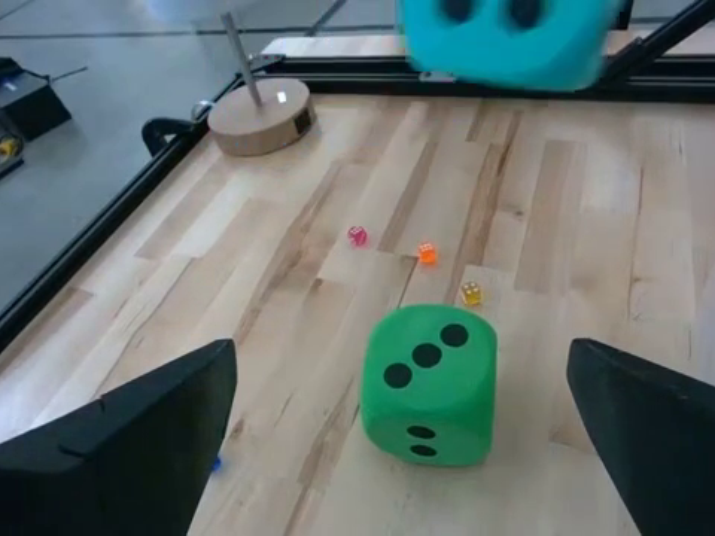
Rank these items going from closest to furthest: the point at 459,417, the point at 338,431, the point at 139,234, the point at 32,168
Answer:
1. the point at 459,417
2. the point at 338,431
3. the point at 139,234
4. the point at 32,168

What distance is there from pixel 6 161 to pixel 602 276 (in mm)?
3237

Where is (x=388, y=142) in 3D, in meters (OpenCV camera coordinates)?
(0.037, -0.152, 0.583)

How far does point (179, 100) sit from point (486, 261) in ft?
9.493

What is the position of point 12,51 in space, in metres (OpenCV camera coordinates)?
(-2.880, -1.810, 4.027)

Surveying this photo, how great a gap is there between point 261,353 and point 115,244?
25.7cm

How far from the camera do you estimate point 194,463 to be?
3.38 inches

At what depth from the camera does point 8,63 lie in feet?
9.711

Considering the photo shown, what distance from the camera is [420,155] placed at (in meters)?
0.552

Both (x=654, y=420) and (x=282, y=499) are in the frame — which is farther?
(x=282, y=499)

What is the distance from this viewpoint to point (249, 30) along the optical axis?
10.809ft

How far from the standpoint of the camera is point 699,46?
0.579 metres

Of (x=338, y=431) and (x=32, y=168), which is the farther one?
(x=32, y=168)

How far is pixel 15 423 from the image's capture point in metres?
0.406

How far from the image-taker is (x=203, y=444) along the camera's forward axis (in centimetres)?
9.0

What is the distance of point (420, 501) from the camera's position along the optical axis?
306 mm

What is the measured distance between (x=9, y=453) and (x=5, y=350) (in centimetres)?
51.0
